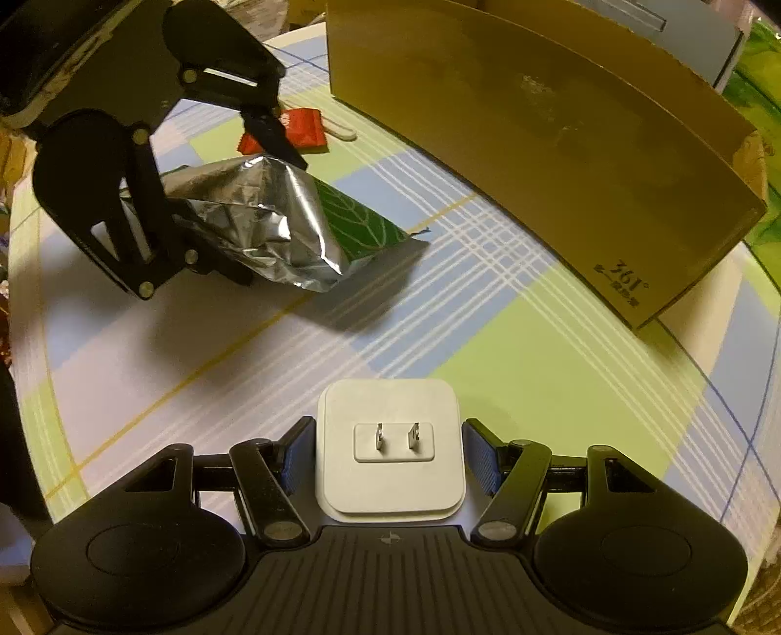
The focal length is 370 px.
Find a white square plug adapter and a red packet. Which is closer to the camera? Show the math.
White square plug adapter: at (388, 449), depth ≈ 12.3 cm
Red packet: at (302, 130), depth ≈ 24.5 cm
Comparison: 12.3 < 24.5
Closer: white square plug adapter
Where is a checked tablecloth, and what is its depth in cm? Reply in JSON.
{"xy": [512, 371], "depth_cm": 18.8}
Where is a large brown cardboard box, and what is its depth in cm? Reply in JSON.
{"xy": [562, 137], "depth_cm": 16.0}
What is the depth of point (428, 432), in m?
0.127
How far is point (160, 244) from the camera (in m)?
0.134
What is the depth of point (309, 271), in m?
0.160
